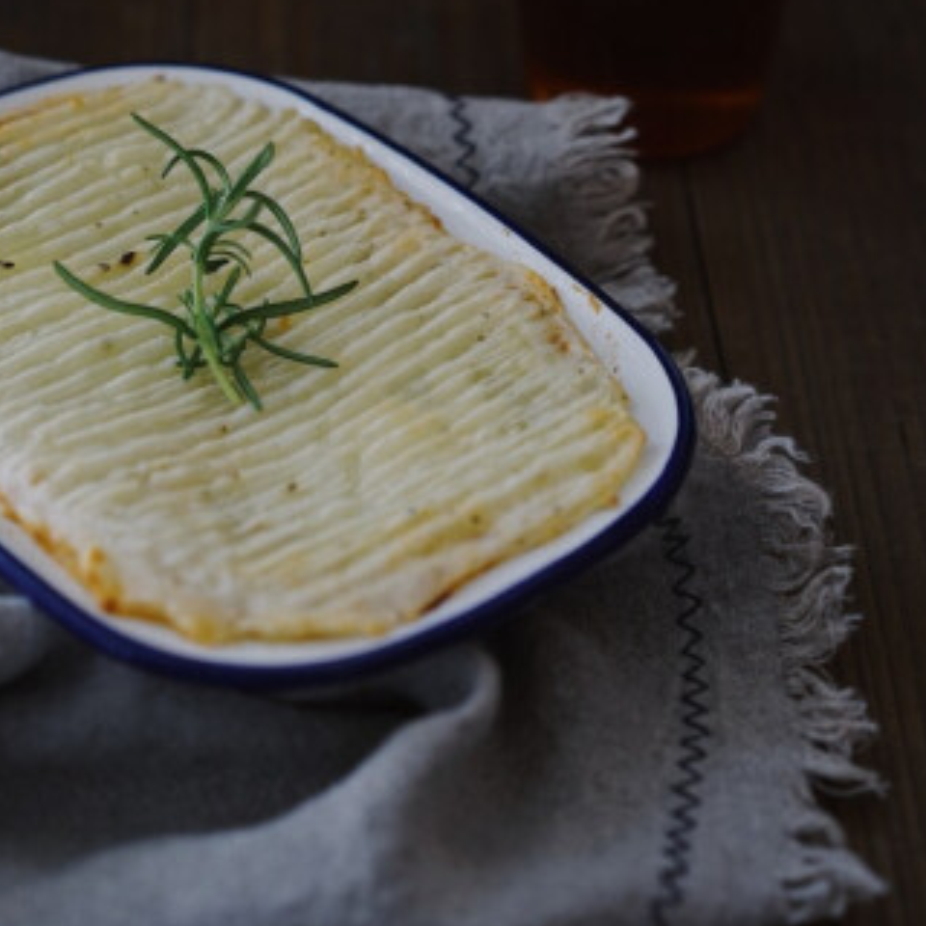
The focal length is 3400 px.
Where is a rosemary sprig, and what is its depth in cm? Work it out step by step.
Location: (221, 270)
Endpoints: (204, 149), (241, 400)
Size in pixels = √((241 - 204)² + (400 - 149)²) = 254 px
Physical size ≈ 5.1 cm
Depth = focal length · physical size / size in pixels = 3400 · 5.1 / 254 = 68.3 cm
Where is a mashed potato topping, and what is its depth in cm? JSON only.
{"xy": [166, 447], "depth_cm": 65.0}
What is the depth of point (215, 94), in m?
0.740
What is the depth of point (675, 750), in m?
0.641
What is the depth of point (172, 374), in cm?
66.7
